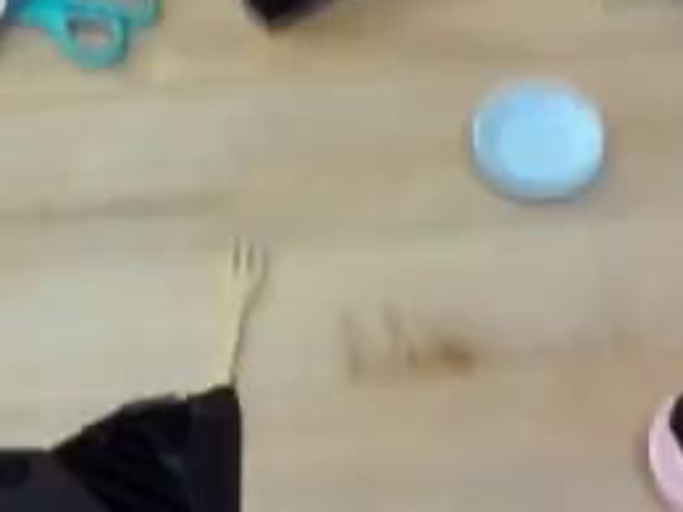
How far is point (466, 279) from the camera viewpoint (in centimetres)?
57.7

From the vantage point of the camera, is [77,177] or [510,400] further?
[77,177]

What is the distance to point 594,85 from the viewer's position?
2.129 feet

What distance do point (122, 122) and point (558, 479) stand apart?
0.35 m

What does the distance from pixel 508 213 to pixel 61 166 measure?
0.28 meters

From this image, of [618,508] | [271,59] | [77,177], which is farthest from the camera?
[271,59]

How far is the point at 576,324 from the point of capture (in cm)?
56.5

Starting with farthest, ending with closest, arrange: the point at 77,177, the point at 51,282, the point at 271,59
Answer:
1. the point at 271,59
2. the point at 77,177
3. the point at 51,282

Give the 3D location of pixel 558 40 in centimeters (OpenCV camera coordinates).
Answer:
(14.1, -14.1, 66.6)

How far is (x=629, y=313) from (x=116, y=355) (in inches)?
11.67

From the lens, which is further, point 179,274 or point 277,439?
point 179,274

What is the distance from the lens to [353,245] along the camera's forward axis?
1.918 ft

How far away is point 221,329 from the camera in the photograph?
1.817ft

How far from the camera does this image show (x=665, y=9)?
2.234 ft

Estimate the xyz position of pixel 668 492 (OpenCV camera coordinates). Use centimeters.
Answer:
(16.9, 12.4, 51.0)

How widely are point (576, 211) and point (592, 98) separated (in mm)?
87

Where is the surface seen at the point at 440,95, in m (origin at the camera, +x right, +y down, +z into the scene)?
(0.062, -0.102, 0.640)

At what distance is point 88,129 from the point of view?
618 mm

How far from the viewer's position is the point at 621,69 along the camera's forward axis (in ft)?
2.15

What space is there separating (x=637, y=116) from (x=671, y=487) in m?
0.24

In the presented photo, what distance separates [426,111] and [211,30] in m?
0.16

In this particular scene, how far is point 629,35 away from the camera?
2.196 feet

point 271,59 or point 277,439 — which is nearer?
point 277,439
